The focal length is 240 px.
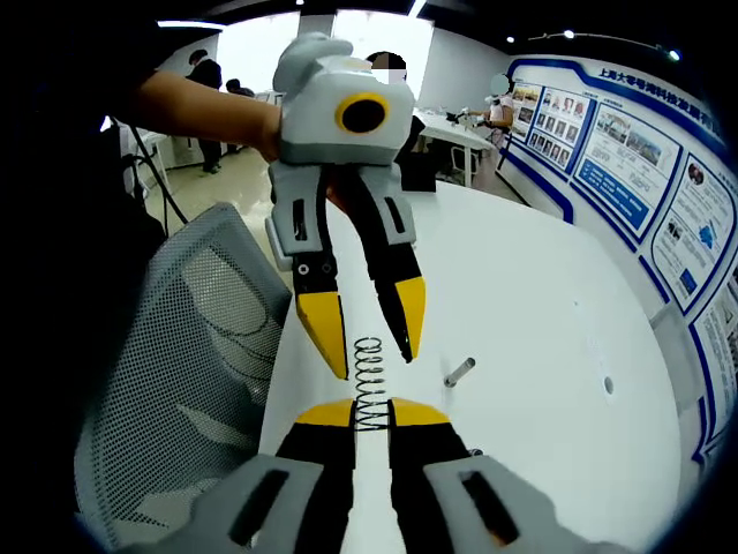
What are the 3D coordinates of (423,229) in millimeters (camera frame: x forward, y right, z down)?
(504, 108, -122)

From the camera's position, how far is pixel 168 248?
0.174m

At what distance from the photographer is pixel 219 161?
2.680 metres

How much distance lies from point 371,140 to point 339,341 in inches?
4.55

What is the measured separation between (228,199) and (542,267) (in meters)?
2.446

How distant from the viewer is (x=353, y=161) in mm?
138

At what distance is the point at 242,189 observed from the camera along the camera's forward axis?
2.089 metres

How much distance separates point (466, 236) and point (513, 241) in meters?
0.150

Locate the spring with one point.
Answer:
(369,381)

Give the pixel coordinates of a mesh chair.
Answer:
[185,381]

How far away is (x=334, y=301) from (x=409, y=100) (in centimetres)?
11.8

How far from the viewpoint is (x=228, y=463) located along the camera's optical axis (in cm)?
19.4

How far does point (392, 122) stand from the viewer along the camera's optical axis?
0.370 feet

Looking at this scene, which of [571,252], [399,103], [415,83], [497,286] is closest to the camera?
[399,103]

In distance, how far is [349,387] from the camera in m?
0.259

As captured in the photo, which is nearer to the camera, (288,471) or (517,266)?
(288,471)

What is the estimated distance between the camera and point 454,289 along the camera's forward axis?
0.392 meters

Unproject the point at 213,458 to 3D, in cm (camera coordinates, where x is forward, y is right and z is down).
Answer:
(17.7, -17.9, 19.4)

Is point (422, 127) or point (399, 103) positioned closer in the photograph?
point (399, 103)
